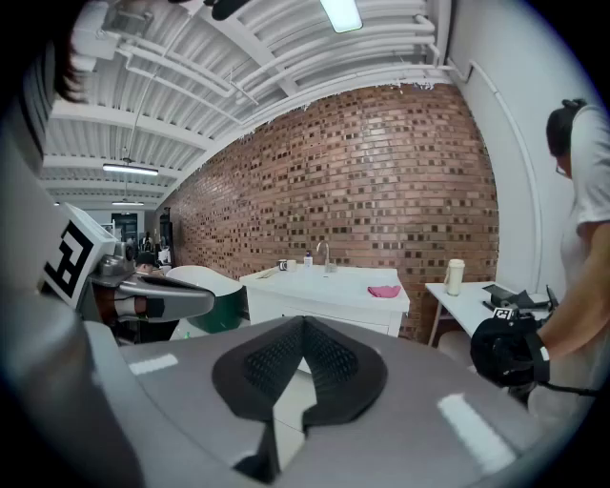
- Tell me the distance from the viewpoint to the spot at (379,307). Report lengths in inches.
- 21.7 inches
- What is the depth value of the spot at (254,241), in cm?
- 153.6 centimetres
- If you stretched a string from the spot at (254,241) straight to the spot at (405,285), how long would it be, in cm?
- 148.5 centimetres
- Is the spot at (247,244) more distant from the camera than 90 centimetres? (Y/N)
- Y
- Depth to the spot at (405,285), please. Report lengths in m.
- 0.916 metres
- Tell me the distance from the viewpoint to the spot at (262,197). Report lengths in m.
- 1.445 metres
